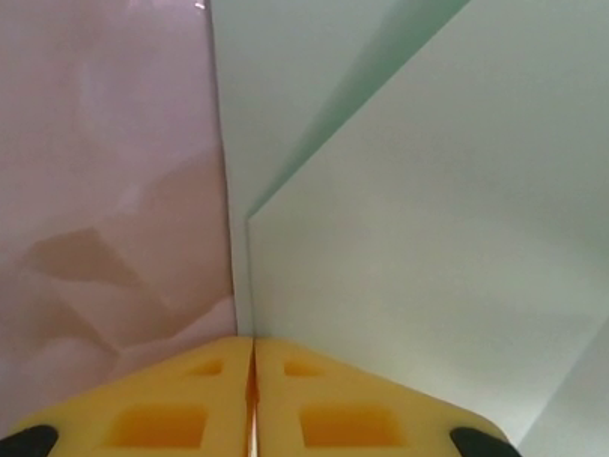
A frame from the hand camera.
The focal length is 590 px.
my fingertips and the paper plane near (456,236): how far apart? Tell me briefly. The paper plane near (456,236) lies roughly 4.0 centimeters from the fingertips.
